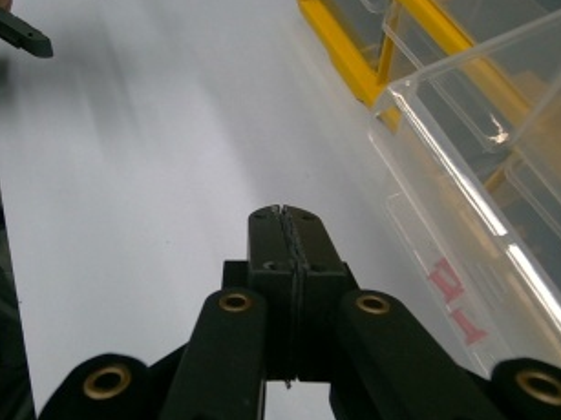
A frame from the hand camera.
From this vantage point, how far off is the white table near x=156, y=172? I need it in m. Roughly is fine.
0.34 m
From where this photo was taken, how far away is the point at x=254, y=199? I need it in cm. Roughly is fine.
32 cm
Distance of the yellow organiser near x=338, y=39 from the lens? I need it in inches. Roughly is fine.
14 in
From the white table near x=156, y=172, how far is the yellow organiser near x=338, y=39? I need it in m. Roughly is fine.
0.20 m
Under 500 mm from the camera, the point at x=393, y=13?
yes
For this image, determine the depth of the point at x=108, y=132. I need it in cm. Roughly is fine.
36 cm
